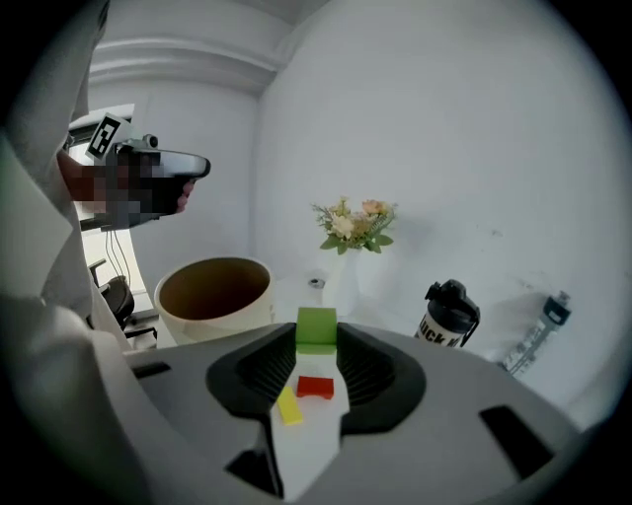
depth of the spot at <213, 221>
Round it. 113 centimeters
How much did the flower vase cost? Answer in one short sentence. I can't tell from the photo how much the vase cost.
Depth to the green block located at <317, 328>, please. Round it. 11 centimeters
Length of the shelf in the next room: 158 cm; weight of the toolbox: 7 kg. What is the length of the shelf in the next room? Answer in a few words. 158 cm
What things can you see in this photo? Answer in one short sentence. I can see a vase of flowers, a large round bin, two bottles, some small coloured blocks, an office chair and a person's hand holding a device.
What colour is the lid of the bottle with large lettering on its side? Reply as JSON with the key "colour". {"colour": "black"}
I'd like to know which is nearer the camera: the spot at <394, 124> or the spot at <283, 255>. The spot at <394, 124>
